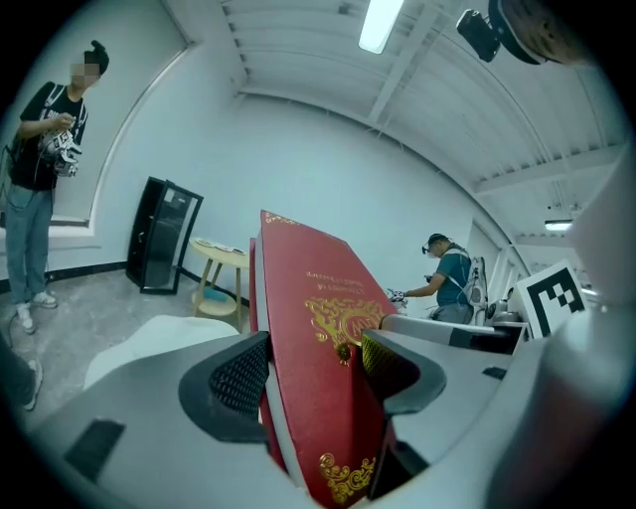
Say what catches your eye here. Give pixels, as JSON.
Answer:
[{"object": "book", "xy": [318, 348]}]

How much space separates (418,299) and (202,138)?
12.513 feet

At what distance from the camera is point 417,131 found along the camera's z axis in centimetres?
141.4

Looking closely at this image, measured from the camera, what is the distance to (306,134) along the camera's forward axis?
1.622 meters

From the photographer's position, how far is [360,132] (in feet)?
5.390

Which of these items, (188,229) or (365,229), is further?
(365,229)

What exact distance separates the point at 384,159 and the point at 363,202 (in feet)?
2.301

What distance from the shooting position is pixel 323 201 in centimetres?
170.1

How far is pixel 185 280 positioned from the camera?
152.2 cm

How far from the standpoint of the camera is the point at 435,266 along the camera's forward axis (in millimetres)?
1812

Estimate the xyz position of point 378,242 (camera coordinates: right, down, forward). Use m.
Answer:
(0.736, -0.176, 1.759)

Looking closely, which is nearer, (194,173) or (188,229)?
(188,229)

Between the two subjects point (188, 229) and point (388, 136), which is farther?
point (388, 136)

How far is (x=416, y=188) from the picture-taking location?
173.0 centimetres

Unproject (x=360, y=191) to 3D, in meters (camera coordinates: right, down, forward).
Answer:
(0.515, -0.793, 1.708)

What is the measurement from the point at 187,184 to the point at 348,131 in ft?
7.487

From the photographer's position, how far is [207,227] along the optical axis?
1.635 metres

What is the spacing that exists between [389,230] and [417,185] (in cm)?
80.9
